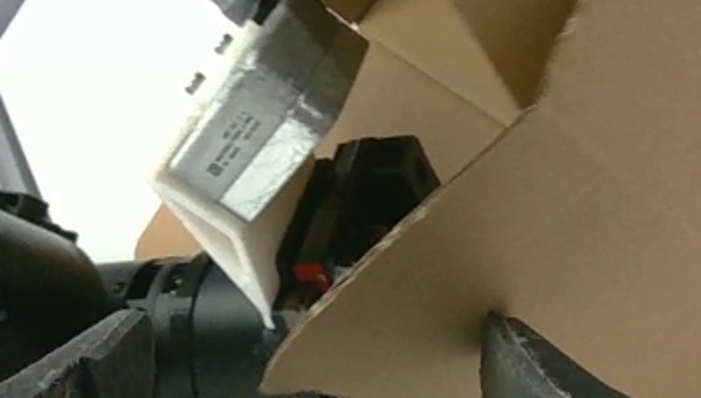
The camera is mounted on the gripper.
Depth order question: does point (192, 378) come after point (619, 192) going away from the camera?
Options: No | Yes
Yes
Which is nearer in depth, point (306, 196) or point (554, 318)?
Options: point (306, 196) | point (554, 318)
point (554, 318)
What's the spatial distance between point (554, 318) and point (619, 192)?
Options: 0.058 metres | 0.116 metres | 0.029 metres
0.029 metres
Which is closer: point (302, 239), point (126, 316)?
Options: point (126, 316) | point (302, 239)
point (126, 316)
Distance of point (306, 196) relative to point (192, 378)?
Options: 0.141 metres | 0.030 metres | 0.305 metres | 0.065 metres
0.065 metres
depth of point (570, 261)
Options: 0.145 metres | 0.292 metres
0.145 metres
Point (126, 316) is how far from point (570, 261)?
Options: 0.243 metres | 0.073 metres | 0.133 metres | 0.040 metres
0.073 metres
